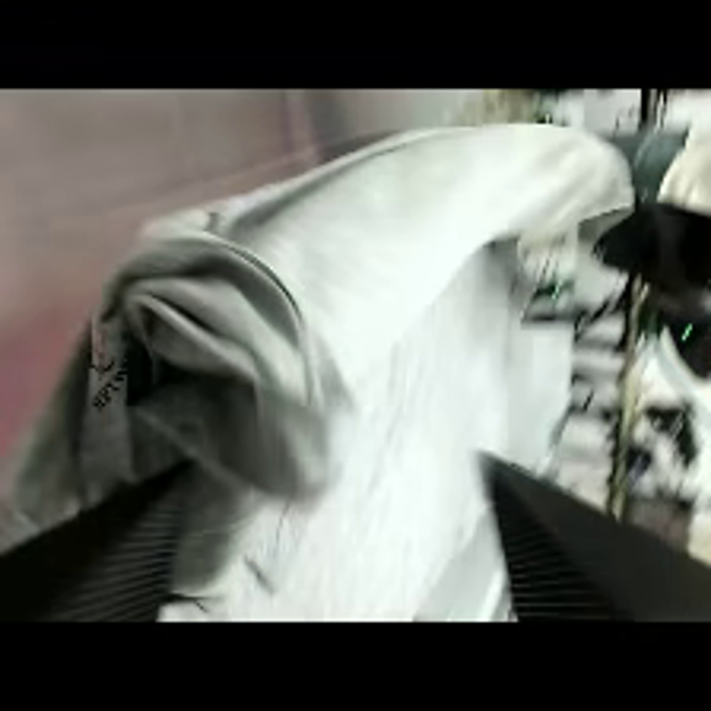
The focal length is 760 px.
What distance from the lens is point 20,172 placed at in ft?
0.634

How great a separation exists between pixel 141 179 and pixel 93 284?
0.038 meters

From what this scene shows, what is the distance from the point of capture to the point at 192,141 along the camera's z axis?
253 mm

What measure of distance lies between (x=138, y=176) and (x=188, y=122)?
0.032m

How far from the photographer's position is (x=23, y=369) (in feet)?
0.644

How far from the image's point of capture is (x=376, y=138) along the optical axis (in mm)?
392

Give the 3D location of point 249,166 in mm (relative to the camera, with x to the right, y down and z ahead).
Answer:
(-31, -76, 286)

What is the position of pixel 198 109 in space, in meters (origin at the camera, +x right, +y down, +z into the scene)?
(-0.045, -0.087, 0.255)

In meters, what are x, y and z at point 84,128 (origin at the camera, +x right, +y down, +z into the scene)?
(-0.068, -0.066, 0.211)

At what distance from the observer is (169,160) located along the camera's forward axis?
9.62 inches

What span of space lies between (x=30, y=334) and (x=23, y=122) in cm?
5.4

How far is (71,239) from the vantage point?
209 millimetres

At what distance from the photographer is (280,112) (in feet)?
0.993

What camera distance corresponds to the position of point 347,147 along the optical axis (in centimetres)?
36.1

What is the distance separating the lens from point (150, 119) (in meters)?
0.235

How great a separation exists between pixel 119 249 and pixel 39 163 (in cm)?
3.6
